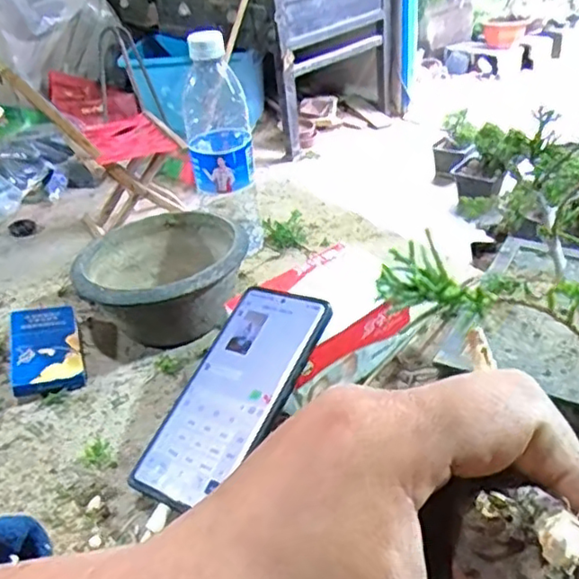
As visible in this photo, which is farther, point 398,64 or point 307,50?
point 398,64

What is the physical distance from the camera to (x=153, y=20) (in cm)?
234.5

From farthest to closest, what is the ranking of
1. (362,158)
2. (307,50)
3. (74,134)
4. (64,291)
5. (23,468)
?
(362,158)
(307,50)
(74,134)
(64,291)
(23,468)

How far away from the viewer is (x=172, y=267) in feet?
2.060

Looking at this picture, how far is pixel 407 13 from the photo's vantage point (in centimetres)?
236.2

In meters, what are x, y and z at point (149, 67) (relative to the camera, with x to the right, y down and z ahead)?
(-0.501, -0.794, 2.267)

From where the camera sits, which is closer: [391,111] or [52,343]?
[52,343]

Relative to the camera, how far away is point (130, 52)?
7.391 ft

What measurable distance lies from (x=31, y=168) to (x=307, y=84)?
108.3 cm

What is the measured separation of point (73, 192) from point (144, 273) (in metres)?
1.842

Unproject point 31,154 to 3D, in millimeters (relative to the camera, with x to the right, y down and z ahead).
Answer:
(-893, -468, 2185)

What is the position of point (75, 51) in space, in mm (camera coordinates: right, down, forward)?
(-832, -926, 2465)

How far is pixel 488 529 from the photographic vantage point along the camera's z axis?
15.8 cm

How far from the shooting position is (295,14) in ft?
6.608

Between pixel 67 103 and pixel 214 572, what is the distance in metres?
2.514

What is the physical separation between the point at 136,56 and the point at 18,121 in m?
0.471

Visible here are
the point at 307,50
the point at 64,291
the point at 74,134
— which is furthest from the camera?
the point at 307,50

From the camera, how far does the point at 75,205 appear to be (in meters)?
2.330

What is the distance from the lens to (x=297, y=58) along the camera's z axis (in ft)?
6.953

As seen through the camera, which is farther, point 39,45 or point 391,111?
point 391,111

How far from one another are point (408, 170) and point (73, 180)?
1262mm

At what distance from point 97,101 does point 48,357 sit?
211.0 cm

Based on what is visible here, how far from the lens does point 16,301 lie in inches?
25.38
